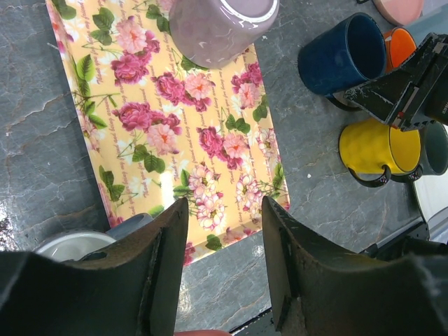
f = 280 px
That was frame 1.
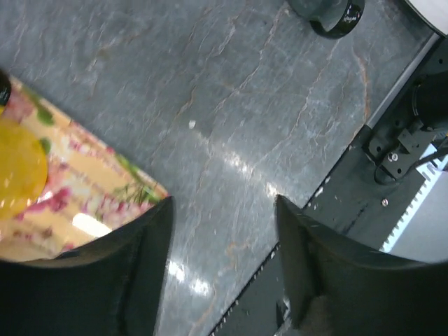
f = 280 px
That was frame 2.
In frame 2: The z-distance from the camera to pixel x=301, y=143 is 0.298 meters.
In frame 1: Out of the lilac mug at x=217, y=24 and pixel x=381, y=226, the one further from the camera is pixel x=381, y=226.
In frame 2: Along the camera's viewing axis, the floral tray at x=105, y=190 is 0.245 meters out.
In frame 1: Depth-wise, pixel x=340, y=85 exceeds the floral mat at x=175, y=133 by 0.079 meters.
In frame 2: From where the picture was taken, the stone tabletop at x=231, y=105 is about 0.275 meters away.
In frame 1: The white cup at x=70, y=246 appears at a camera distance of 0.169 meters.
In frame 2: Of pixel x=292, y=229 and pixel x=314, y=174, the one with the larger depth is pixel x=314, y=174.
